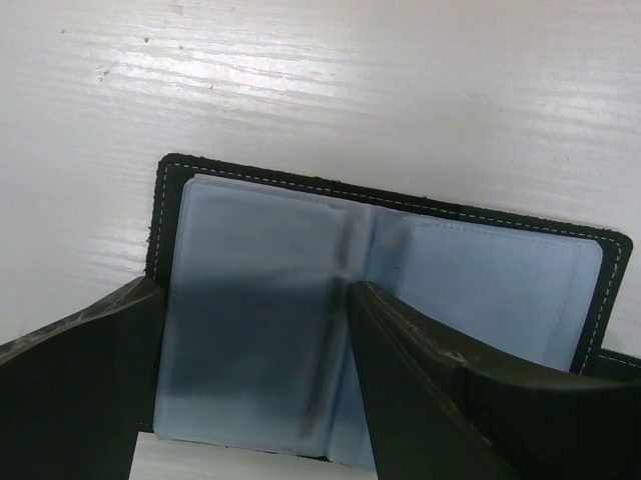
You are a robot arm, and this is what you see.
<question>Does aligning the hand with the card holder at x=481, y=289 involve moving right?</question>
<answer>yes</answer>
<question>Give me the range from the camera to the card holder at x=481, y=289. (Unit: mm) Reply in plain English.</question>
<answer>From the viewpoint of this photo, the card holder at x=481, y=289 is 146 mm away.</answer>
